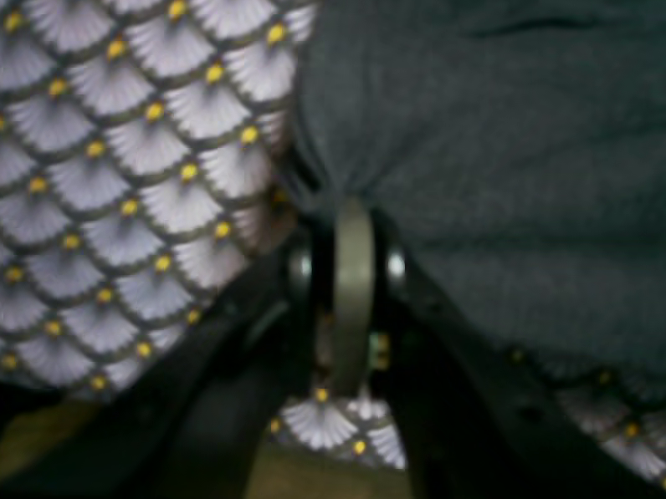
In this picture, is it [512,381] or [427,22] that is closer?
[512,381]

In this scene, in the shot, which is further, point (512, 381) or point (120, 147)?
point (120, 147)

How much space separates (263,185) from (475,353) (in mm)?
130

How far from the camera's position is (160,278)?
0.190 m

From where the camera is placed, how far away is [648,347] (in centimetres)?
17.7

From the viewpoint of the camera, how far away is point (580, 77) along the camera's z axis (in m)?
0.174

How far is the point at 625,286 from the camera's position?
17.6 centimetres

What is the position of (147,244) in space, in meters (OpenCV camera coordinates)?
(-0.077, -0.002, 0.188)

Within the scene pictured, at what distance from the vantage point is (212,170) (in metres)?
0.184

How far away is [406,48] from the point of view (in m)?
0.171

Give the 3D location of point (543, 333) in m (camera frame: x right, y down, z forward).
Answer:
(0.084, 0.034, 0.179)

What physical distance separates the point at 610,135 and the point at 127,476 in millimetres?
194

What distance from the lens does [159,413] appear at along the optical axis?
0.060 metres

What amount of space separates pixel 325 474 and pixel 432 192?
1008 mm

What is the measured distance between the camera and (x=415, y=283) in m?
0.093

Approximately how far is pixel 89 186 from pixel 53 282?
4.4 centimetres
